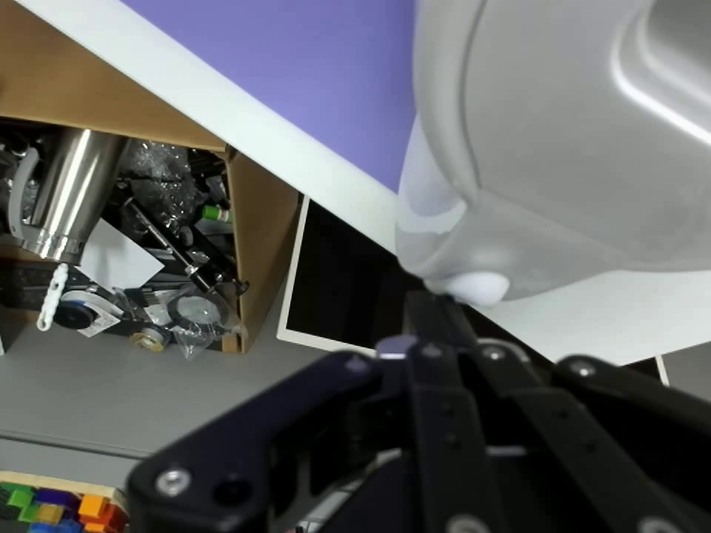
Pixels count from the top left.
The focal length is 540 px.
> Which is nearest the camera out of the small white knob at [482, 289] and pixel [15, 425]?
small white knob at [482, 289]
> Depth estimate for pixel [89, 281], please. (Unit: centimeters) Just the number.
94.6
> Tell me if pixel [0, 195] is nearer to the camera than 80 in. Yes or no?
Yes
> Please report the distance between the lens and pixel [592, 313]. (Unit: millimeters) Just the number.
464
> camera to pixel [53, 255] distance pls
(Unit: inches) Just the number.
28.5
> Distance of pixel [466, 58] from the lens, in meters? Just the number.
0.103
